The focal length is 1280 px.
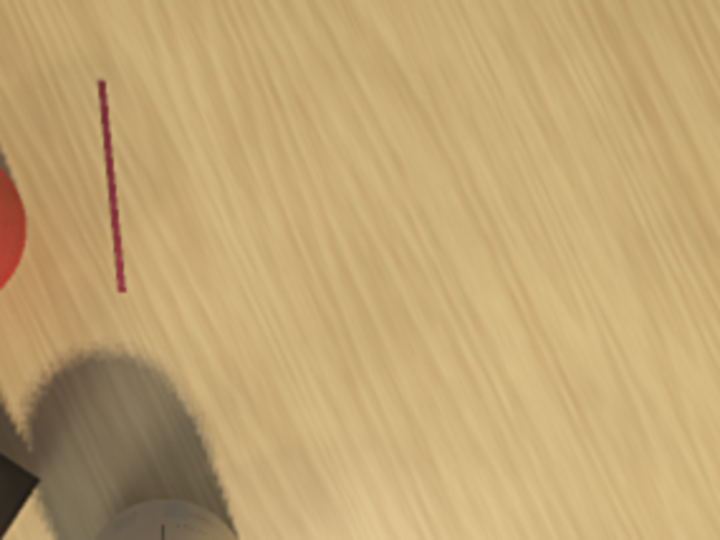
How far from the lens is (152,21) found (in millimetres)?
484

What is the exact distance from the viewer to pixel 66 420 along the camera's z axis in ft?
1.572

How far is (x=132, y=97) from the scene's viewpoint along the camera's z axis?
1.585ft

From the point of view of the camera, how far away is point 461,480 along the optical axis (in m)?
0.501
